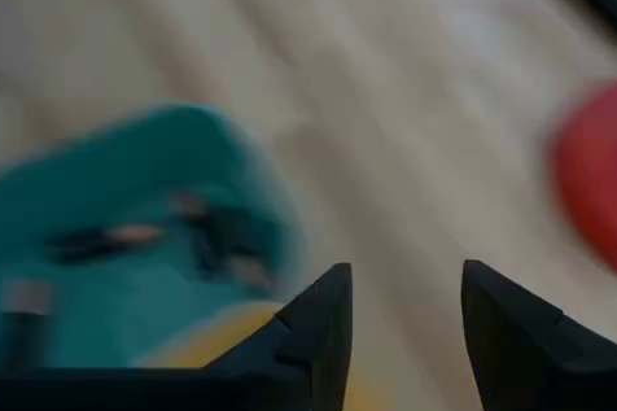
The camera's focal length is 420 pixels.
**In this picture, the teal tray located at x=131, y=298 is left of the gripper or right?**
left

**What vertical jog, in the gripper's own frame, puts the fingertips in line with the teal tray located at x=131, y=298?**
down 6.3cm

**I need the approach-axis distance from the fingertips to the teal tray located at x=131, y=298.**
8.8cm

